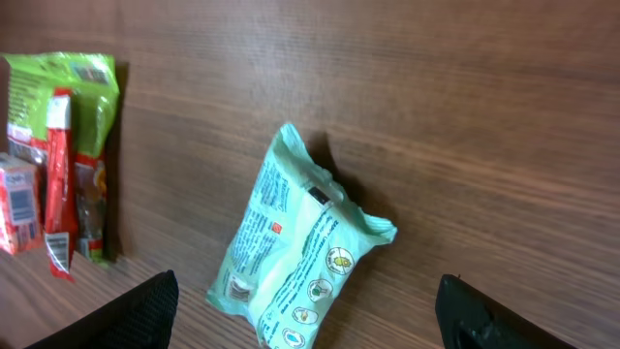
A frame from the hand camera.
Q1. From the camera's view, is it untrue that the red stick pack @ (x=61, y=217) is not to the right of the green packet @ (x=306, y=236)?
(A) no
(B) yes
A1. A

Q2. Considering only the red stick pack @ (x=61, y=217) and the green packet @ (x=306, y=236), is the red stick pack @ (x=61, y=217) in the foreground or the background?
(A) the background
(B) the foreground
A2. A

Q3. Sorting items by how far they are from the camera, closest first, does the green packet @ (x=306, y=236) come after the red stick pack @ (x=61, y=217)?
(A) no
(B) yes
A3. A

